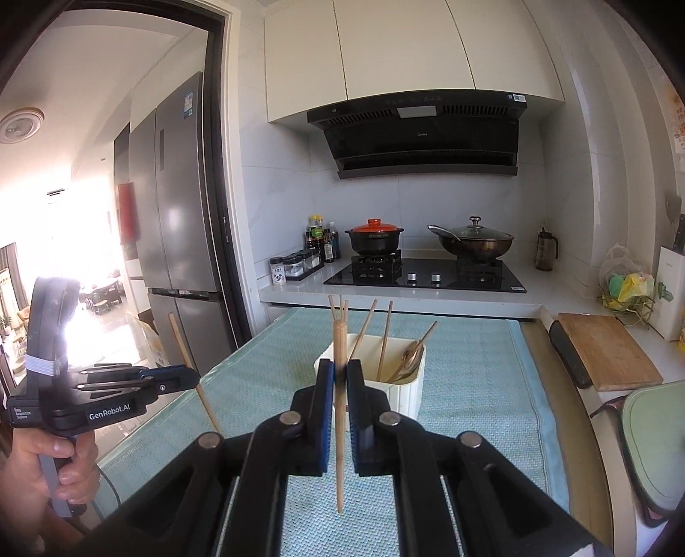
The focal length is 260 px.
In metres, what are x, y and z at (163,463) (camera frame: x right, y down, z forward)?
(-0.306, 0.292, 0.315)

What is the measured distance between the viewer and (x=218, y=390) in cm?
52.6

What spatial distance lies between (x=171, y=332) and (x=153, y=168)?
3.174 feet

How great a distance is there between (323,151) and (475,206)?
84.4cm

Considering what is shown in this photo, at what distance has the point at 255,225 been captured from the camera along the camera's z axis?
0.968 metres

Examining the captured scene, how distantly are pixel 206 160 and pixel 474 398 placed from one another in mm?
1105

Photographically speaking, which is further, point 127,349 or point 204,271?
point 127,349

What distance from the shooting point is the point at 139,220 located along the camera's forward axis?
1195mm

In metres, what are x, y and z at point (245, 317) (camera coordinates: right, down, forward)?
(-0.367, 0.084, 0.999)

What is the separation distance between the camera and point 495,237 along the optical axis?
80.6 cm

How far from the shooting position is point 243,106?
79.1 cm

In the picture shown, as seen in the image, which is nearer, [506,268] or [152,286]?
[506,268]

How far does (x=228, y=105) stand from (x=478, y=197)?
115.4cm

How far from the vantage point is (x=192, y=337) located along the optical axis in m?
1.259

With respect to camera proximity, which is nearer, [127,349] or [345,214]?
[345,214]

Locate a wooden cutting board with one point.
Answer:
(608, 351)

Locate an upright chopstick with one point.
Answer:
[341,339]

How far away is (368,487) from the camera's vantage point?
29.3 cm

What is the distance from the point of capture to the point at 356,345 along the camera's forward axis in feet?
1.520

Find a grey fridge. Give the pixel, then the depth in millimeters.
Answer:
(180, 193), 955 millimeters
